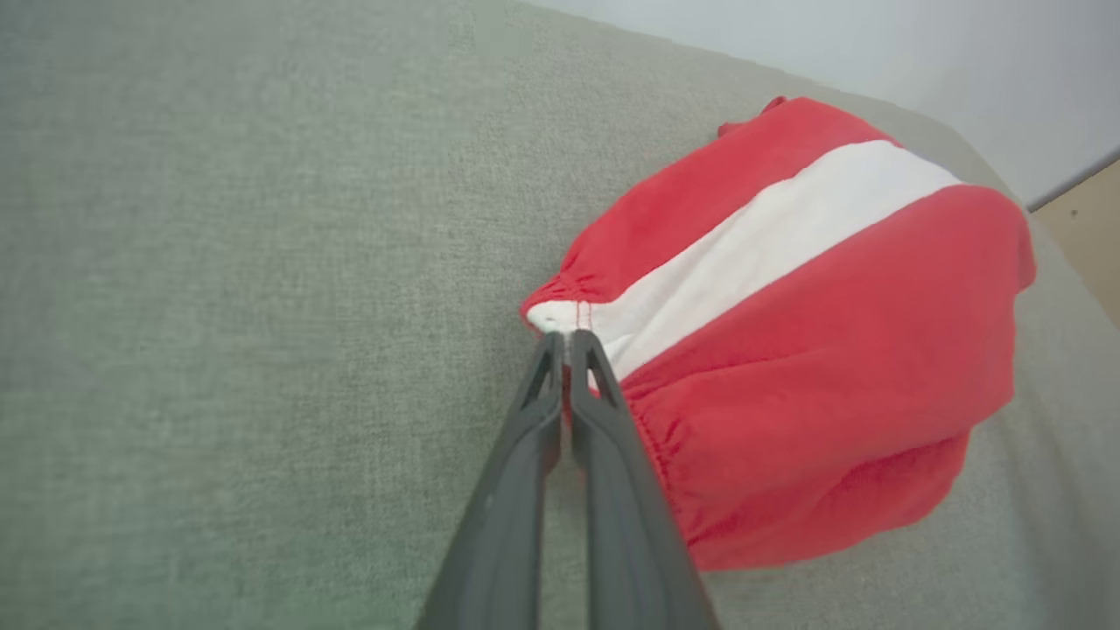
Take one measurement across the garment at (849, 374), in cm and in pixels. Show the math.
Physical span ≈ 16.6 cm
Endpoints: (694, 152), (938, 501)
Apparent span = √((938 - 694)² + (501 - 152)²) = 426 px
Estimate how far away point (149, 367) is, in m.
0.107
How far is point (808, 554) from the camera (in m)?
0.136
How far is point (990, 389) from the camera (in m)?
0.148
